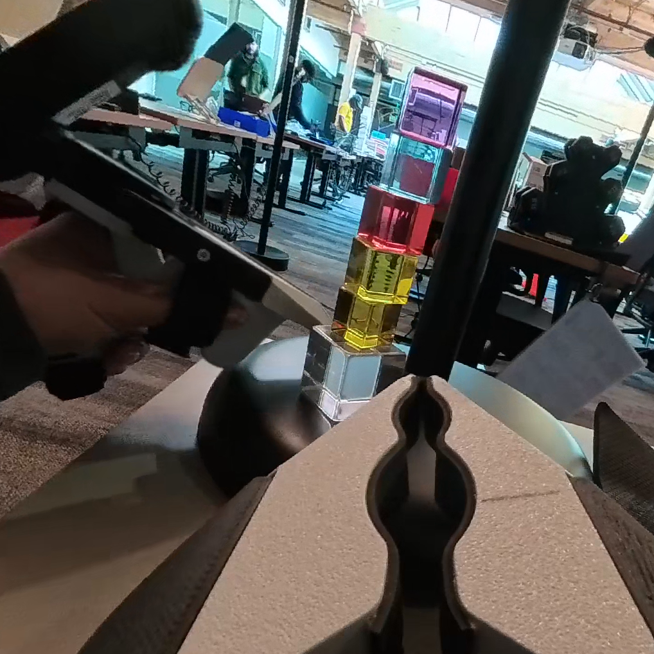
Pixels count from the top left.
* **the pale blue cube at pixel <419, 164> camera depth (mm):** 1549
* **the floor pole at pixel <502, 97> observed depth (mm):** 263
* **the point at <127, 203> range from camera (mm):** 253
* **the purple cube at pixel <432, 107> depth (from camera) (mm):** 2518
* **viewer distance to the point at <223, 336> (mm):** 295
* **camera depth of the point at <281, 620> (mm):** 66
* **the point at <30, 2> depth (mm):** 2099
